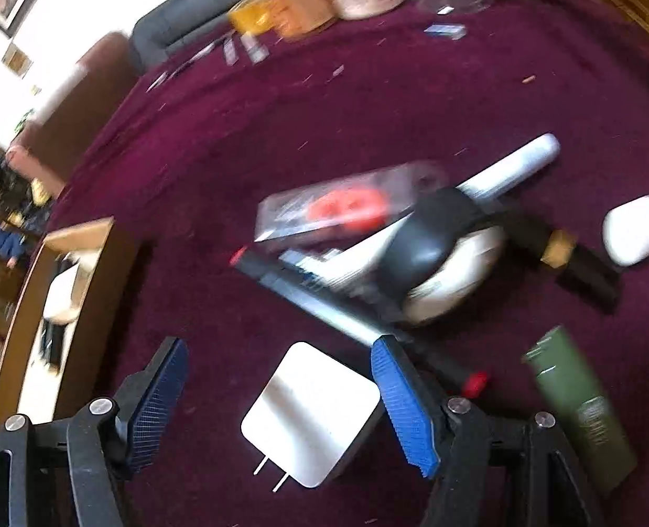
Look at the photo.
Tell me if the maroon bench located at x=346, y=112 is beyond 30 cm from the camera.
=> nope
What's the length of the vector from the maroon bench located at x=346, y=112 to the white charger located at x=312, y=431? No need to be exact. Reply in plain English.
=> Taking depth into account, the maroon bench located at x=346, y=112 and the white charger located at x=312, y=431 are 20 cm apart.
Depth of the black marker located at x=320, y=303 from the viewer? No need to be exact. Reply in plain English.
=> In this image, the depth of the black marker located at x=320, y=303 is roughly 14 cm.
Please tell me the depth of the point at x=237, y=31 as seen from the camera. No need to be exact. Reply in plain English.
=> As far as I can tell, the point at x=237, y=31 is 42 cm from the camera.
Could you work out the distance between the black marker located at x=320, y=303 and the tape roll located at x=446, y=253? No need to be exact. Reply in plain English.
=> Between the black marker located at x=320, y=303 and the tape roll located at x=446, y=253, the distance is 6 cm.
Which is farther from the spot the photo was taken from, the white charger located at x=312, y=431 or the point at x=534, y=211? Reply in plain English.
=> Comparing the white charger located at x=312, y=431 with the point at x=534, y=211, the object at greater depth is the point at x=534, y=211.
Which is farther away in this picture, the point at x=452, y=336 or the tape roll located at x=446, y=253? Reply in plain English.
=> Comparing how far the point at x=452, y=336 and the tape roll located at x=446, y=253 are from the camera, the farther is the point at x=452, y=336.
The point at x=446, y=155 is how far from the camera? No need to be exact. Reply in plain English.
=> The range from the camera to the point at x=446, y=155 is 17 cm.
